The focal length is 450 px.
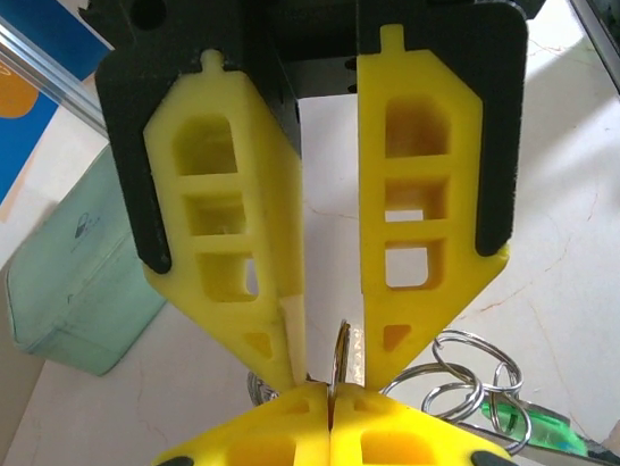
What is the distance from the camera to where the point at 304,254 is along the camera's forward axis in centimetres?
41.9

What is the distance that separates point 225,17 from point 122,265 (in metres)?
0.438

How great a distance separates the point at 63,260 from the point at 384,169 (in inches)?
21.03

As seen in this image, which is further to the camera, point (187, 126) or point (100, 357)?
point (100, 357)

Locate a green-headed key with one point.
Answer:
(543, 430)

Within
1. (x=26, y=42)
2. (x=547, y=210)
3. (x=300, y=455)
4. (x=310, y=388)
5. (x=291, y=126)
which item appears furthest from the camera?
(x=26, y=42)

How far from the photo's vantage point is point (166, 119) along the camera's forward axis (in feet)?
0.249

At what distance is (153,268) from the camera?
83 mm

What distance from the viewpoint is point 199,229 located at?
0.272ft

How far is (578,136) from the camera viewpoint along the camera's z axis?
315mm

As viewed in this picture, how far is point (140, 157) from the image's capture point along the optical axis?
0.255ft

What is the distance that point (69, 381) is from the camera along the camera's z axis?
1.784 ft

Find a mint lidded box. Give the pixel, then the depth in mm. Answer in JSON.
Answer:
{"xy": [76, 293], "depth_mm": 456}

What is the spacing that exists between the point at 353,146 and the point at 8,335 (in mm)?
535

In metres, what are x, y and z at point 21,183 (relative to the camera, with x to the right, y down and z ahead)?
(-0.443, -0.076, 0.696)

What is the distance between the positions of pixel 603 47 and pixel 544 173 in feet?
0.392

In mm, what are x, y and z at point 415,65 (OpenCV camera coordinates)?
(16, -26, 69)

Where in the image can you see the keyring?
(344, 348)

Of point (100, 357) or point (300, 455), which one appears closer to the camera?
point (300, 455)

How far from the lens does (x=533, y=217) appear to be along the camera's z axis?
304 millimetres
